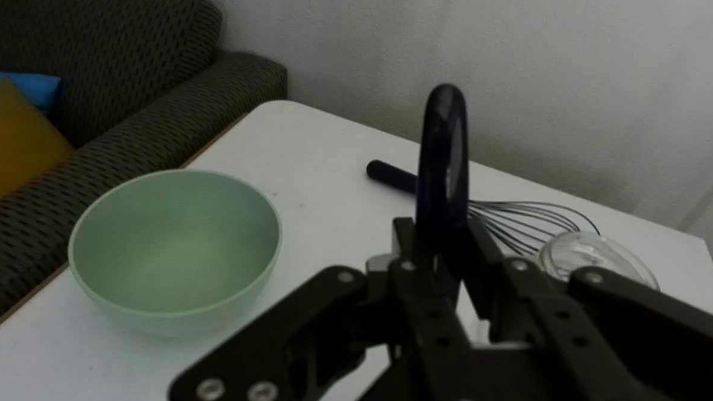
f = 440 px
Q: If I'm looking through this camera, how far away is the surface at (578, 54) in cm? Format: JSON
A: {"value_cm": 65.2}
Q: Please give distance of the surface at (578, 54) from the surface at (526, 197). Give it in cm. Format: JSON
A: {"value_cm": 26.4}
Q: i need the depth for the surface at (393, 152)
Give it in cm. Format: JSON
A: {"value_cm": 57.9}
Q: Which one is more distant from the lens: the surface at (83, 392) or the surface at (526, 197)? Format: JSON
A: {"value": "surface at (526, 197)"}
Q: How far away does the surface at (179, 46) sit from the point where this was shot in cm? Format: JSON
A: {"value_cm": 74.7}
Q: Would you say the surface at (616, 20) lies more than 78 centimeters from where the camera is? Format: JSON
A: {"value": false}
